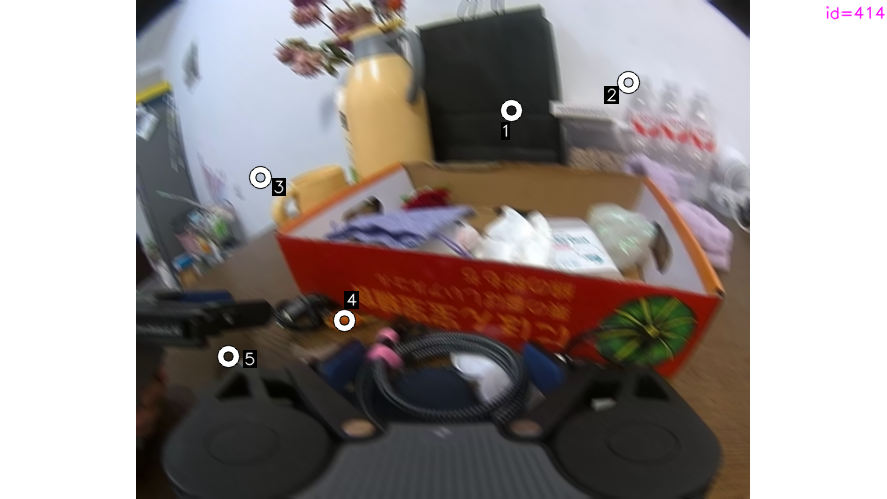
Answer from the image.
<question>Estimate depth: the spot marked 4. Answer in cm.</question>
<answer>21.5</answer>
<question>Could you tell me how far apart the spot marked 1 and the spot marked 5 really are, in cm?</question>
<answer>52.8</answer>
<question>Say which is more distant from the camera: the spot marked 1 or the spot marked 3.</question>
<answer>spot marked 3</answer>
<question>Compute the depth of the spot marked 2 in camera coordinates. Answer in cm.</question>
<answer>36.1</answer>
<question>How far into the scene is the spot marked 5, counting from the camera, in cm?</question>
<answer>20.3</answer>
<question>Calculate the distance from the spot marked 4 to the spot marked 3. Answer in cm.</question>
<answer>129.1</answer>
